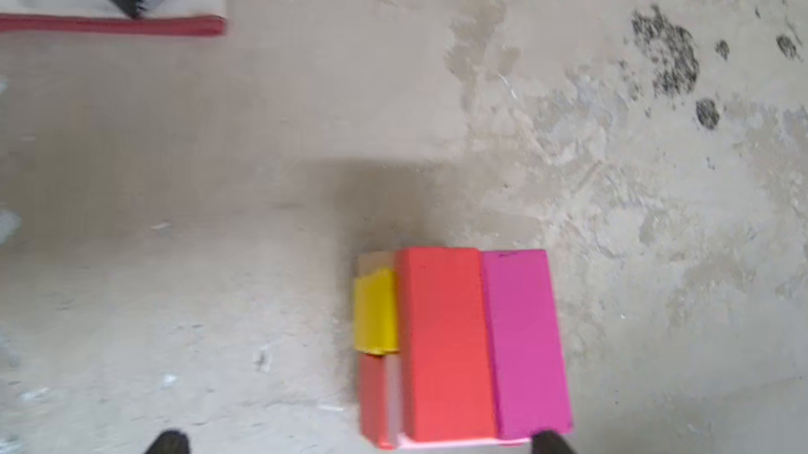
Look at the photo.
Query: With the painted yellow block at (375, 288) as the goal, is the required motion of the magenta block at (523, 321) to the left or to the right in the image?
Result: left
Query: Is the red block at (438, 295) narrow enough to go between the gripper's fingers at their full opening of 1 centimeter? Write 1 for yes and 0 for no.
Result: 0
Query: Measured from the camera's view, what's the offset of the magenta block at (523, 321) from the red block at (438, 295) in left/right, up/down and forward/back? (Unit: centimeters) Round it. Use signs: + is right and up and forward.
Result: +3, -1, +1
